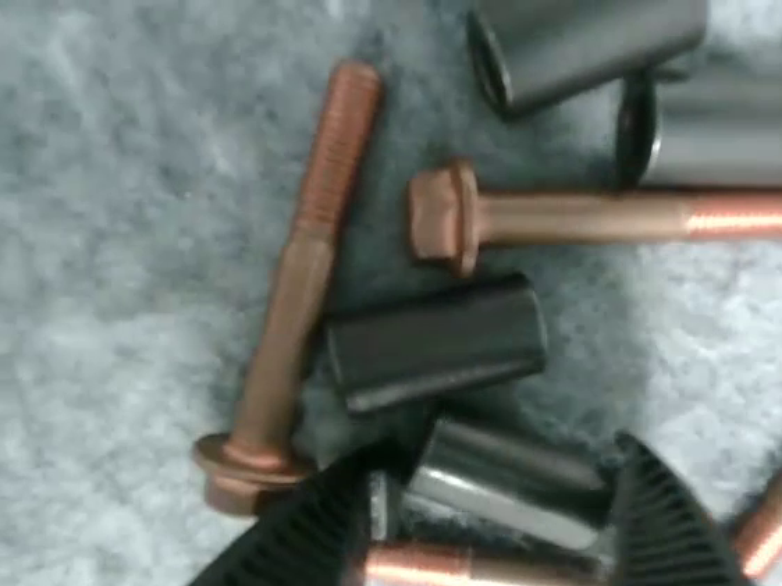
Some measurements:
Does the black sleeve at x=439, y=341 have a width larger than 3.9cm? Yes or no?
No.
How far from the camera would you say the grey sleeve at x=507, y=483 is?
11cm.
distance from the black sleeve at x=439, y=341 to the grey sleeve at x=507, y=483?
3cm.
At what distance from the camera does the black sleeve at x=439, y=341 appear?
10cm.
